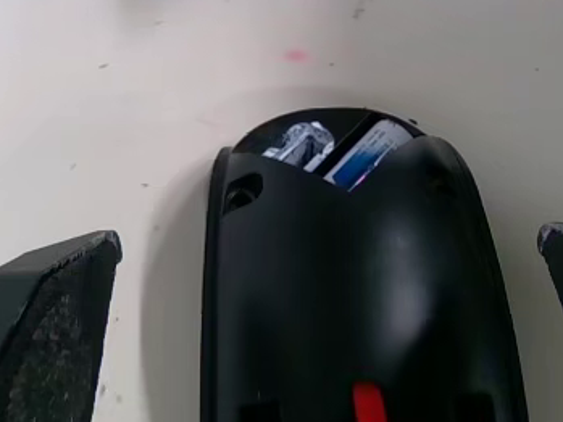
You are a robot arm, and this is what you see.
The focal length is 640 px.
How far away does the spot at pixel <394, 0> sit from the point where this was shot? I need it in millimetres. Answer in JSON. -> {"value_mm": 201}
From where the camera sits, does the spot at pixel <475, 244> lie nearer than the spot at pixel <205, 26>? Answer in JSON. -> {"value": true}
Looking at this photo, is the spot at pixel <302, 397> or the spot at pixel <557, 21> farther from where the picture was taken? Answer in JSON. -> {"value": "spot at pixel <557, 21>"}
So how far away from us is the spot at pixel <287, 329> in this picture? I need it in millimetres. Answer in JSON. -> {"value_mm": 114}
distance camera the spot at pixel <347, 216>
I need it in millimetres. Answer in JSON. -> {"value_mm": 125}
